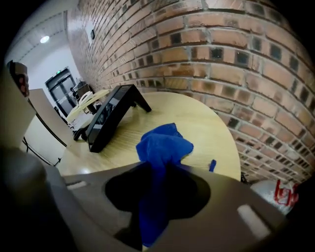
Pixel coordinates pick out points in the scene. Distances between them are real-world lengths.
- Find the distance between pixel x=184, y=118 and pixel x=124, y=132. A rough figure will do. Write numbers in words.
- one hundred seventy-one millimetres
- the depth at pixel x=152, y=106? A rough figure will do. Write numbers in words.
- two hundred eighty millimetres
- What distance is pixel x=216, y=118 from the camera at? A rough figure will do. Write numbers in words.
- one hundred seventy-one millimetres
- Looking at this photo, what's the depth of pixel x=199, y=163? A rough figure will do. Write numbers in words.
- one hundred nine millimetres
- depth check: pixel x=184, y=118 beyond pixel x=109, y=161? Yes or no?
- yes
